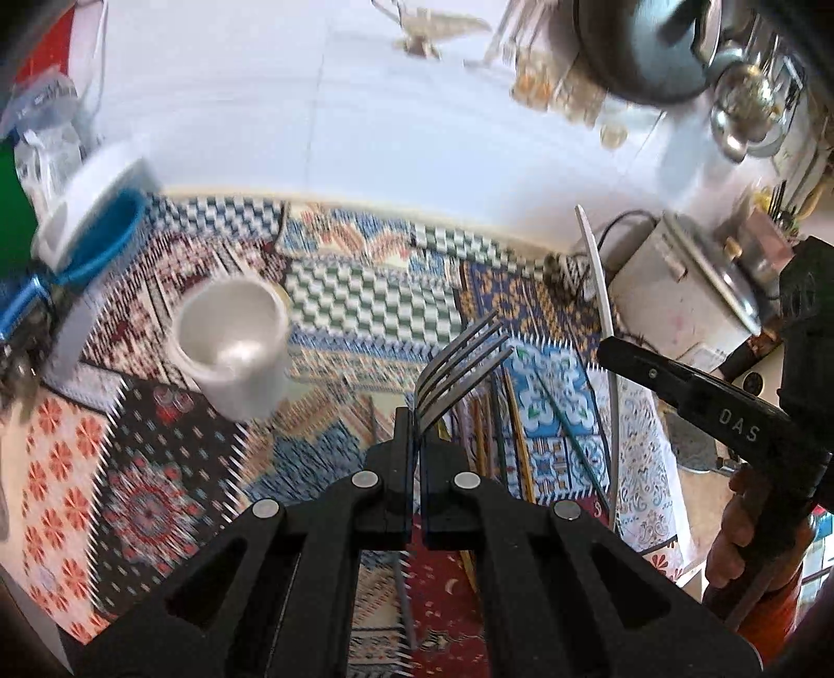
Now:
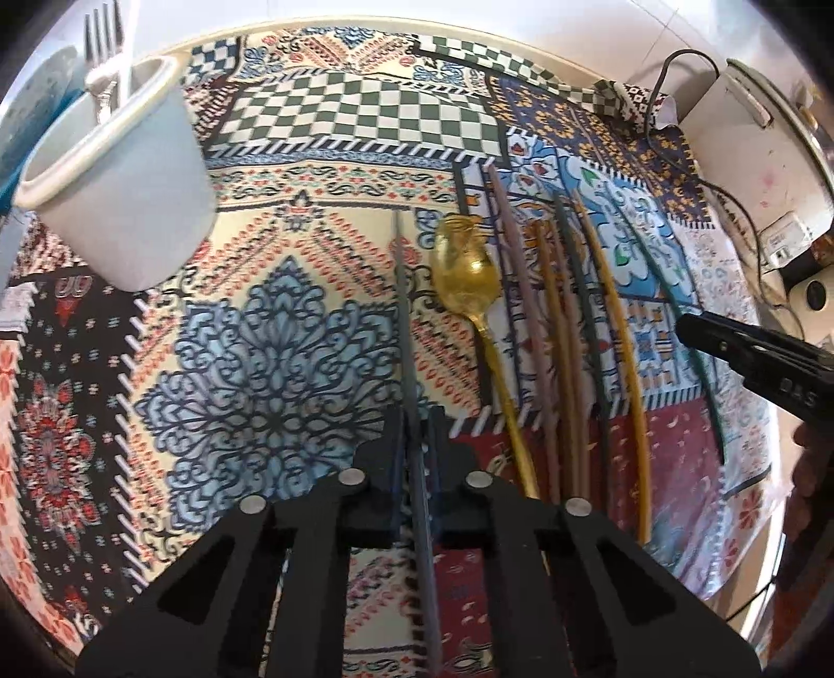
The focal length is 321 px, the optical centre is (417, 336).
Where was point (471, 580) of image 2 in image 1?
[434, 586]
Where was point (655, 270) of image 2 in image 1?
[560, 417]
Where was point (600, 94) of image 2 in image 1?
[549, 265]
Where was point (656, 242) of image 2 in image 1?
[568, 393]
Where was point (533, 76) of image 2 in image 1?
[497, 256]
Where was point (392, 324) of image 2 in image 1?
hidden
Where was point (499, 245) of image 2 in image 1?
[452, 414]
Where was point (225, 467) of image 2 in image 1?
hidden
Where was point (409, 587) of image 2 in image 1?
[396, 590]
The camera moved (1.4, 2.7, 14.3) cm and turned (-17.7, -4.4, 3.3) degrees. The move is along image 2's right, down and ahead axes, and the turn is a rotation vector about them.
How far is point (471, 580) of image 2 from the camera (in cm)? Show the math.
Match in image 1: (434, 586)
Lens distortion: too large to triangulate
Depth by eye ≈ 10.9 cm
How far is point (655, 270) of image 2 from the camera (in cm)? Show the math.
Match in image 1: (560, 417)
Lens distortion: too large to triangulate
Depth by eye ≈ 18.8 cm
